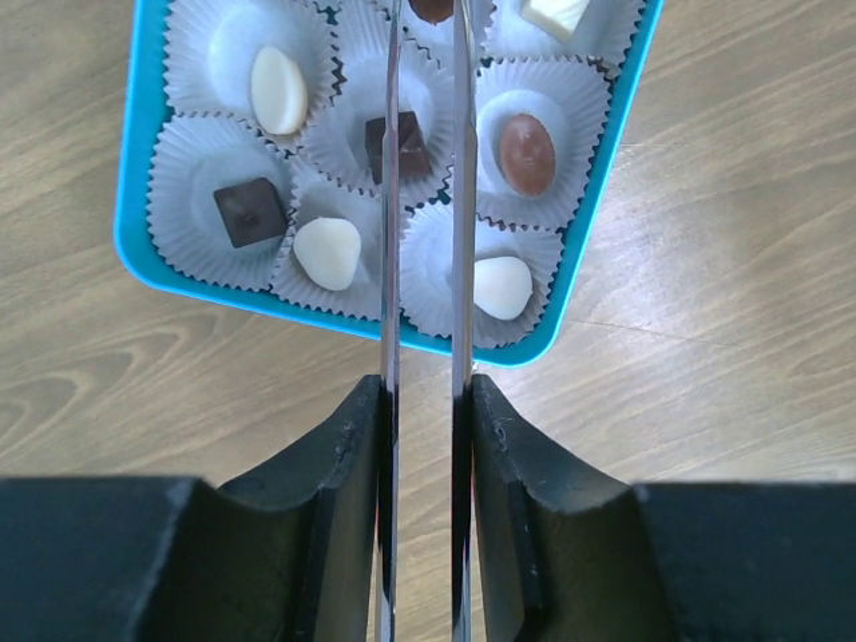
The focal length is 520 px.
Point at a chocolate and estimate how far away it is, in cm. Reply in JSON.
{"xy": [250, 207], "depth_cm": 23.7}
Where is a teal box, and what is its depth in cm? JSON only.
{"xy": [147, 113], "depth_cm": 20.6}
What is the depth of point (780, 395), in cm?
29.6
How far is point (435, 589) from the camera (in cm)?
32.2
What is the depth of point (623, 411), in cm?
29.5
